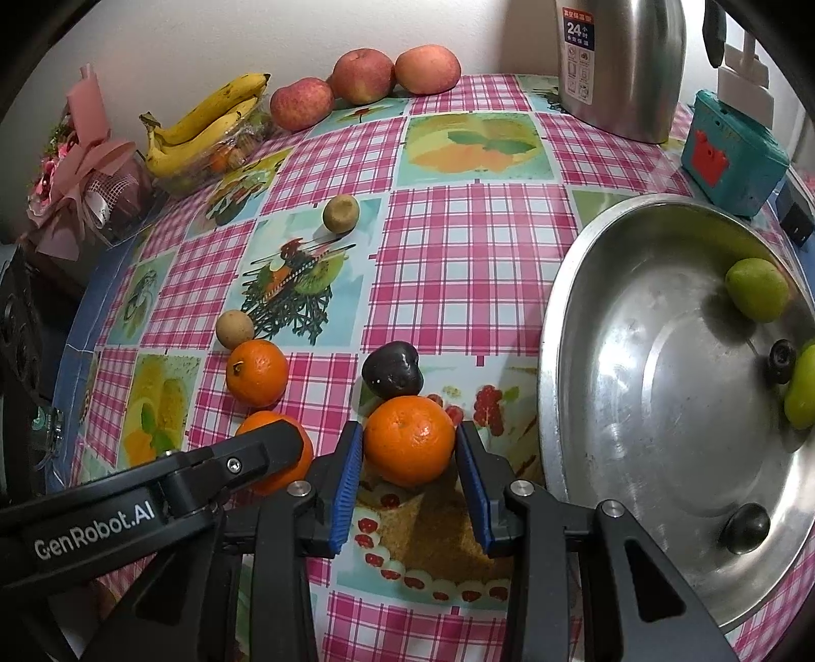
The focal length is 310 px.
**open gripper how much for the small orange at pixel (x=408, y=433) in centimeters?**
Around 3.5 centimeters

**What is the direct line distance between the small orange at pixel (x=408, y=433) and the steel bowl at pixel (x=660, y=410) in centimeters?**
Around 12.1 centimeters

